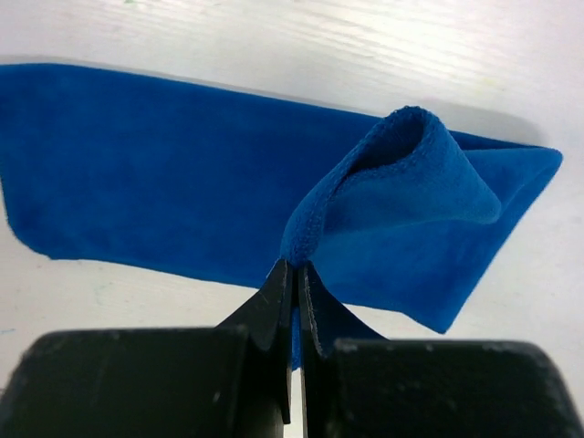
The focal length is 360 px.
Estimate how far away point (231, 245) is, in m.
0.28
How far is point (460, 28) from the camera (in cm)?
21.4
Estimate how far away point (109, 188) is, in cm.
26.0
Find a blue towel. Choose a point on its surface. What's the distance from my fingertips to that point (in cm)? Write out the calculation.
Where the fingertips would meet: at (295, 268), depth ≈ 14.9 cm
Blue towel: at (181, 178), depth ≈ 25.4 cm
Ahead = object depth - fingertip depth = 25.4 - 14.9 = 10.5 cm
Right of the fingertips ≈ -8.2 cm
Down from the fingertips ≈ -5.1 cm
Total distance = sqrt(ahead^2 + right^2 + down^2) = sqrt(10.5^2 + (-8.2)^2 + (-5.1)^2) = 14.3 cm
